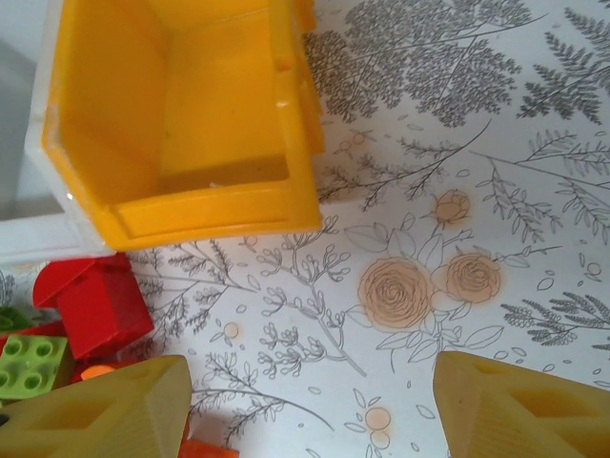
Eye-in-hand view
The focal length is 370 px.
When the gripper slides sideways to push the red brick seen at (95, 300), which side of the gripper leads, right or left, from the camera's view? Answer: left
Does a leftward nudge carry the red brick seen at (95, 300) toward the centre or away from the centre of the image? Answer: away from the centre
